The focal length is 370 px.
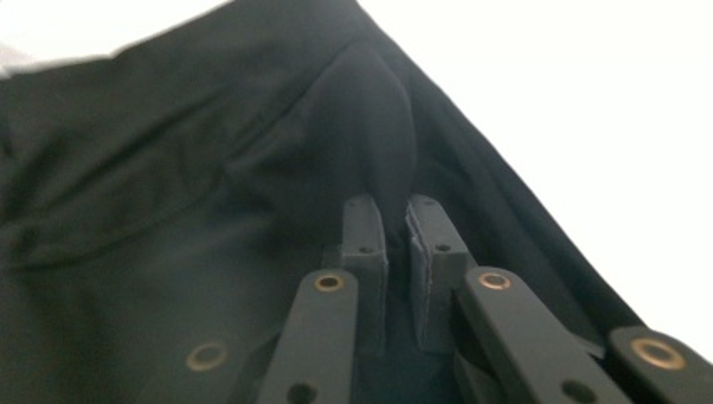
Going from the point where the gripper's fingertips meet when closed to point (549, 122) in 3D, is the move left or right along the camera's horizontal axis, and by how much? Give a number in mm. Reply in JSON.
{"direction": "right", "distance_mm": 65}

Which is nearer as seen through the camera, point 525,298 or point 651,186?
point 525,298

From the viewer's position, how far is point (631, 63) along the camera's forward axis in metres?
0.143

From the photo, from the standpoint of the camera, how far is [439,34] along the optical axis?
0.174 metres

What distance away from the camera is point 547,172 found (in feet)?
0.422

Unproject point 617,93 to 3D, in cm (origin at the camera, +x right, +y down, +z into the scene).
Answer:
(10.0, -4.2, 13.8)

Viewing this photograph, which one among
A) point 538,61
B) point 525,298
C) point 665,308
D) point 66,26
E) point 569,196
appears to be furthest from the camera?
point 66,26

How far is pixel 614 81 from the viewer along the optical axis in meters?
0.141

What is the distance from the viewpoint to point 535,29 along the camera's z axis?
16.2cm

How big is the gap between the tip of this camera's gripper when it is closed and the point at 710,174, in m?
0.107

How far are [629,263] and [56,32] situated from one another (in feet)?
1.180

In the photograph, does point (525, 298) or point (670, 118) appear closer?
point (525, 298)

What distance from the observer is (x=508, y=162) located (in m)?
0.121

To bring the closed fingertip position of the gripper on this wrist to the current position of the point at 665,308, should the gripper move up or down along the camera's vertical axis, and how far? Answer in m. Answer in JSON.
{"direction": "down", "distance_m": 0.022}

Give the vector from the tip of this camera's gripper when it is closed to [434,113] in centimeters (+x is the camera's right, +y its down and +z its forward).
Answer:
(2.3, -4.4, 3.5)

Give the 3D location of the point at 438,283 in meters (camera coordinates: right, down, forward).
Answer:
(0.018, 0.017, 0.079)

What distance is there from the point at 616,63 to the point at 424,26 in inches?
3.31

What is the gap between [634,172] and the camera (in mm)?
122

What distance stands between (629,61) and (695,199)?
0.062 metres

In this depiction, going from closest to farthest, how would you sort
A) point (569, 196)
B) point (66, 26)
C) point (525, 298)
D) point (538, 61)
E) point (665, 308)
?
point (525, 298) < point (665, 308) < point (569, 196) < point (538, 61) < point (66, 26)

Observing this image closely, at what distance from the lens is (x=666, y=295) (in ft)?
0.341

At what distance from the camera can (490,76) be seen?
0.509 feet

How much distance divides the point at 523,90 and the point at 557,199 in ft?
0.175

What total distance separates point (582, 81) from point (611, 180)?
0.046m

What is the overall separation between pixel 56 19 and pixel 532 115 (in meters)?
0.332

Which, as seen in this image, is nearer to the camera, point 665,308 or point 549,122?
point 665,308

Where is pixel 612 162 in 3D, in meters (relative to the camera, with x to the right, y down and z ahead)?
(0.090, -0.014, 0.126)
